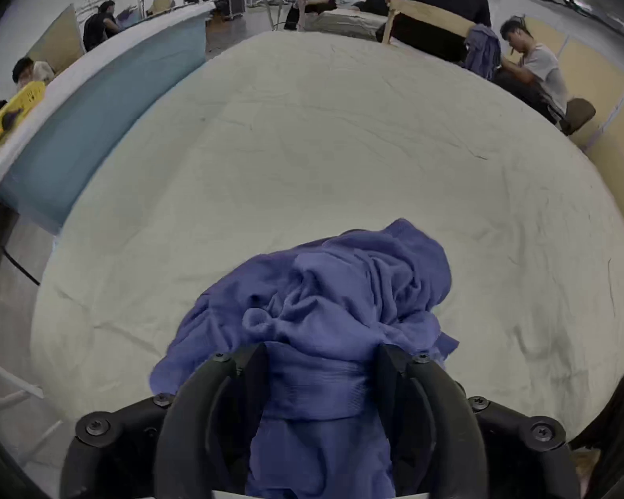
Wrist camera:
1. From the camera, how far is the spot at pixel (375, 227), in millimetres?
203 millimetres.
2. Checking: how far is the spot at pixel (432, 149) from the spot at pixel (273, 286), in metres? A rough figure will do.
0.29 metres.
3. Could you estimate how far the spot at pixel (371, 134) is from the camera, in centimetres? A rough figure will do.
27 centimetres.
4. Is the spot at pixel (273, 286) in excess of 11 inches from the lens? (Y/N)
N.
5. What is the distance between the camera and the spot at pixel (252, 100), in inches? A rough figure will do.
12 inches.
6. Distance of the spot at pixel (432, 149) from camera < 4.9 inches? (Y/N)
N.
